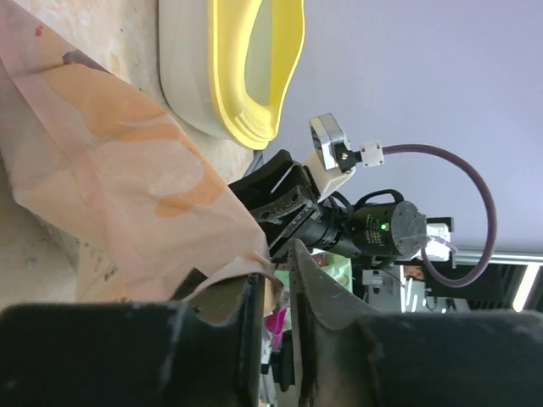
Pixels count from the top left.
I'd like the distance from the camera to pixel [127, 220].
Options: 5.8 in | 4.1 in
5.8 in
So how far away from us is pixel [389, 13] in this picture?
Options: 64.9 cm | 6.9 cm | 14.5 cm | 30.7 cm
64.9 cm
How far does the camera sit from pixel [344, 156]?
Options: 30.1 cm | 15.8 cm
30.1 cm
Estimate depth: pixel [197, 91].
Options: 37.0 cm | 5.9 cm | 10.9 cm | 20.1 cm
37.0 cm
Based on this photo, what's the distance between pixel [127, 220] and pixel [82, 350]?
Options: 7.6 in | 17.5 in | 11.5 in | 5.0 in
5.0 in
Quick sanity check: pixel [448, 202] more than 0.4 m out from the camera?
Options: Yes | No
Yes
